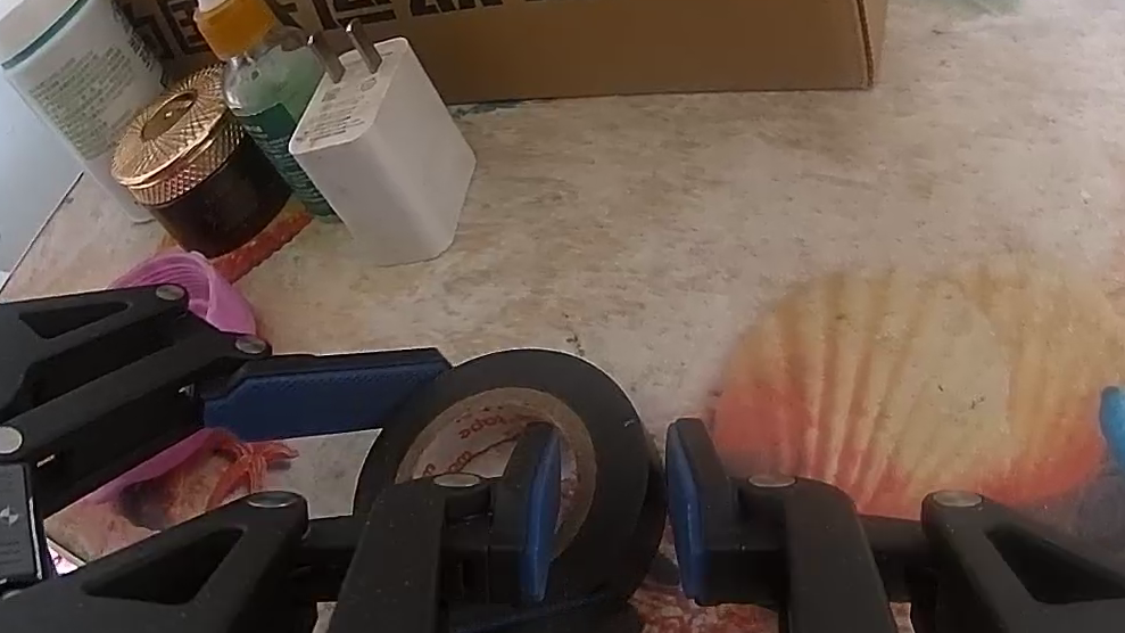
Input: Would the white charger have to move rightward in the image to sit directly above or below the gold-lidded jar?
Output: no
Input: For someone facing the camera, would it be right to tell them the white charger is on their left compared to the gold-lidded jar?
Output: yes
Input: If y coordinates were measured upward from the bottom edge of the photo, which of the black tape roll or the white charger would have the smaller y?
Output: the black tape roll
